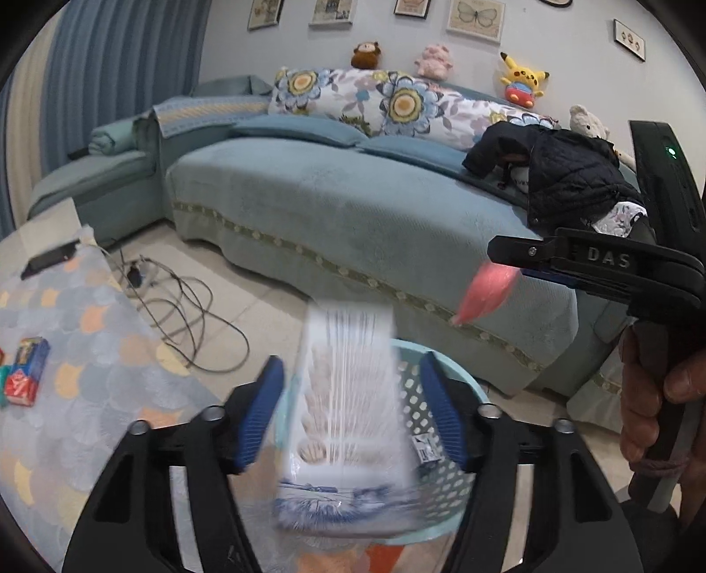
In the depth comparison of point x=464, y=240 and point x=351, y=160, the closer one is point x=464, y=240.
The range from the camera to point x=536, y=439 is 2.4 inches.
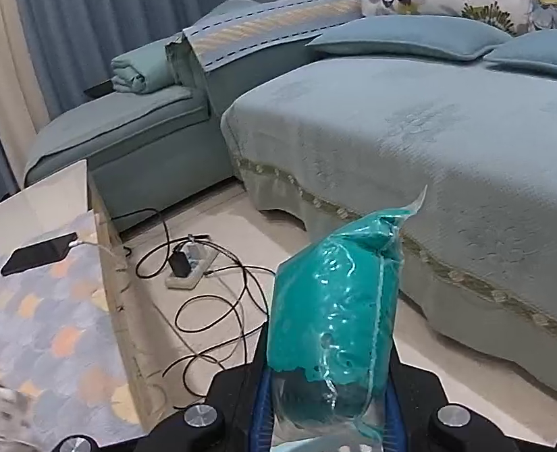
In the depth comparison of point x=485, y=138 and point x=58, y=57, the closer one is point x=485, y=138.
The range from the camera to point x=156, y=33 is 87.2 inches.
